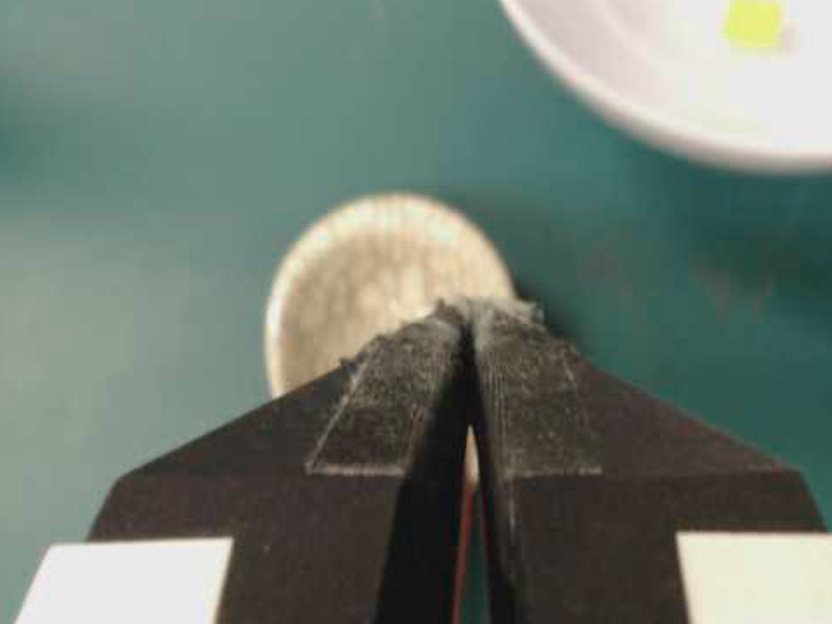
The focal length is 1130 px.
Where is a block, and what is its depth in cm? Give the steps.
Pixel: (754, 23)
Endpoints: (725, 19), (782, 25)
Span in pixels = √((782 − 725)² + (25 − 19)²) = 57 px
True span ≈ 1.6 cm
Distance = focal length × true span / span in pixels = 1130 × 1.6 / 57 = 31.7 cm
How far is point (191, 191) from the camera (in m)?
0.34
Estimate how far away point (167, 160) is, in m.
0.34
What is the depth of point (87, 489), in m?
0.30
